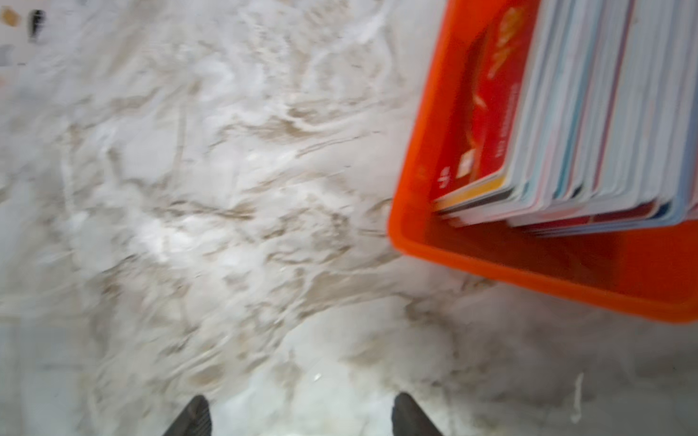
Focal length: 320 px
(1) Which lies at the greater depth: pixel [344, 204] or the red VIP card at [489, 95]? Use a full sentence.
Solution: Comparing pixel [344, 204] with the red VIP card at [489, 95], the object at greater depth is pixel [344, 204].
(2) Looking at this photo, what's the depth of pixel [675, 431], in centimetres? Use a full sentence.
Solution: In this image, the depth of pixel [675, 431] is roughly 13.0 cm.
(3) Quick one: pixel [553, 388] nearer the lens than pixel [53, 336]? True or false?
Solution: true
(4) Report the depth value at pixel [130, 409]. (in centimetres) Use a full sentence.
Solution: The z-distance from the camera to pixel [130, 409] is 19.2 cm.
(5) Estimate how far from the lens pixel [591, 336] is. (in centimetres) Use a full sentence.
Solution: Pixel [591, 336] has a depth from the camera of 14.3 cm.
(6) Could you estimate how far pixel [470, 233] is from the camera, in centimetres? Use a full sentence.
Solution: From the look of it, pixel [470, 233] is 16.5 cm from the camera.
